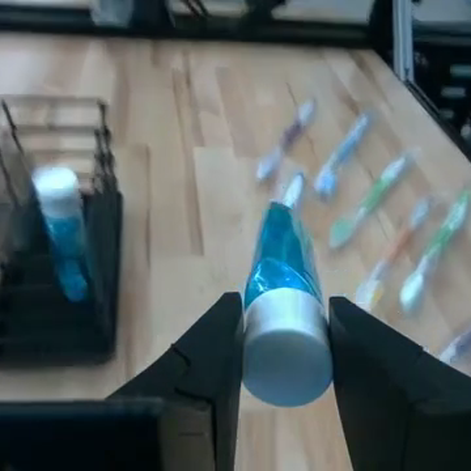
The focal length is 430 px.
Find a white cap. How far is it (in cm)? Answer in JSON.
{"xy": [288, 368], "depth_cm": 9.0}
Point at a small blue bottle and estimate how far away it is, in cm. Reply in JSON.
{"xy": [55, 178], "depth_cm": 23.7}
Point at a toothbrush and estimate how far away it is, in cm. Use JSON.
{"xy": [268, 164], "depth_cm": 45.5}
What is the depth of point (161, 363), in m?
0.070
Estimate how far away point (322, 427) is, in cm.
26.4
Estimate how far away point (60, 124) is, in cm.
46.1
